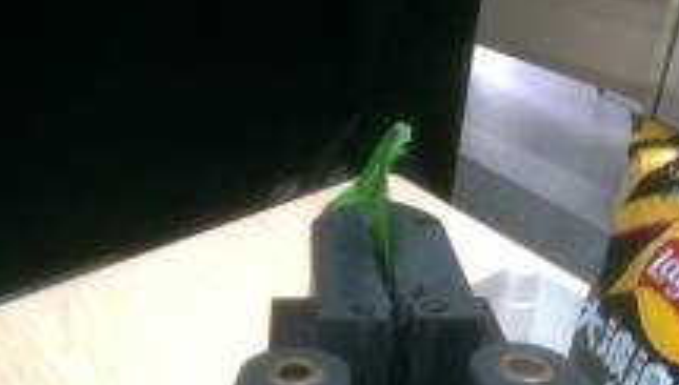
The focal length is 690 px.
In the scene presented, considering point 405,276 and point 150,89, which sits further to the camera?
point 150,89

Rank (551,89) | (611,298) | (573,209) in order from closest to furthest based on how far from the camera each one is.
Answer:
1. (611,298)
2. (573,209)
3. (551,89)

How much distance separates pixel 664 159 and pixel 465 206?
1.585m

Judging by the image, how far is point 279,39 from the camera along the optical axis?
1.439m

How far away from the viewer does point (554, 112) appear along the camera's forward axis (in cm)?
244.1

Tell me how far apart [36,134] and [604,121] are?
73.25 inches

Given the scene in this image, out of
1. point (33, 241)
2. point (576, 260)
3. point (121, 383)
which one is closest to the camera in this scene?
point (121, 383)

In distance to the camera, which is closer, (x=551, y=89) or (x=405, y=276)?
(x=405, y=276)

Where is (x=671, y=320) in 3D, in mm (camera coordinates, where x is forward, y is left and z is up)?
(283, -135, -52)

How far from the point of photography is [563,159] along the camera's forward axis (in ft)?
6.990

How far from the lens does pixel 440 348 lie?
7.9cm

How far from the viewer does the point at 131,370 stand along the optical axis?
0.453 m

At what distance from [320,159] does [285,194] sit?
0.384ft

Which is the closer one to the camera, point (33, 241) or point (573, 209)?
point (33, 241)

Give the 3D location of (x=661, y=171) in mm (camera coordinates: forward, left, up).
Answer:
(309, -142, 9)

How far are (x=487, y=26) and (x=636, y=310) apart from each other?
180.9cm

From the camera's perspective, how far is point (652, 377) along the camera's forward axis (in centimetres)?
28.5

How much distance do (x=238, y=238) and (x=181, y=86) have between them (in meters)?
0.817

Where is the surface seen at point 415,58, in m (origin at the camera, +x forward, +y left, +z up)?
(1.472, -0.159, 0.283)

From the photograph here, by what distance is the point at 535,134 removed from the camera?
7.466 feet

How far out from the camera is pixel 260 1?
1380 mm

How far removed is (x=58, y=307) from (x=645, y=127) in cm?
41.6

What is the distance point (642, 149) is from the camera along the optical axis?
1.062 ft
